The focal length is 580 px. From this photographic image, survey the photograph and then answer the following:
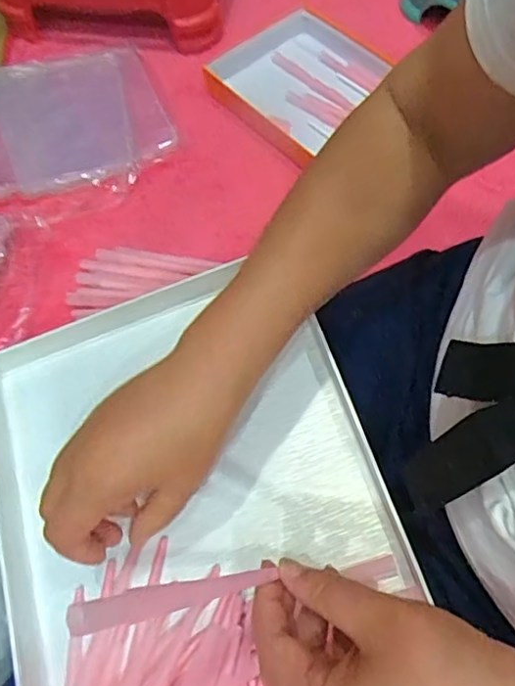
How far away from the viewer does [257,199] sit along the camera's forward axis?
0.692 meters

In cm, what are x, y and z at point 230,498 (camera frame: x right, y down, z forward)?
(-1.6, 10.8, 42.1)

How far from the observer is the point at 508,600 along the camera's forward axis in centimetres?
32.2

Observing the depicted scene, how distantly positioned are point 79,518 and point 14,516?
0.126 metres

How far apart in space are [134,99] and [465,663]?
73.6 centimetres

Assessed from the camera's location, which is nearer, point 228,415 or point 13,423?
point 228,415

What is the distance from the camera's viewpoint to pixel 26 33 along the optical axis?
860 millimetres

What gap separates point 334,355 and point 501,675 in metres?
0.231

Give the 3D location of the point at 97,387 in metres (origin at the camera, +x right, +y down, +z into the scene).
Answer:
(-0.122, 0.033, 0.476)

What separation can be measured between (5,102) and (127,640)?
0.660 m

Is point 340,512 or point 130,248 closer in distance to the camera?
point 340,512

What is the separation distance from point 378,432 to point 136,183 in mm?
469

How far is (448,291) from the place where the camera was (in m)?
0.408

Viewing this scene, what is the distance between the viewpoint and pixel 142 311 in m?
0.473

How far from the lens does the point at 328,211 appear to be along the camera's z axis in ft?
1.148

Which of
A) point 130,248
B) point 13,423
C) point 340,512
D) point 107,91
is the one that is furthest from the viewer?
point 107,91

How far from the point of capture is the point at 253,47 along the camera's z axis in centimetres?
79.9

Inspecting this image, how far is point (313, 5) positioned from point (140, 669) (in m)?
0.893

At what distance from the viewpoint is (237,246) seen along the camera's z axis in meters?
0.676

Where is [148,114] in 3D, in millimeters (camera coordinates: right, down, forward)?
(-136, -296, 757)

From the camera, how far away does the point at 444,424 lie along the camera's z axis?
34.7 centimetres

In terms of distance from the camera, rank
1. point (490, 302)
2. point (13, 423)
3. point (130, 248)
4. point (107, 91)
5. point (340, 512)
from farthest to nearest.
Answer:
1. point (107, 91)
2. point (130, 248)
3. point (13, 423)
4. point (340, 512)
5. point (490, 302)
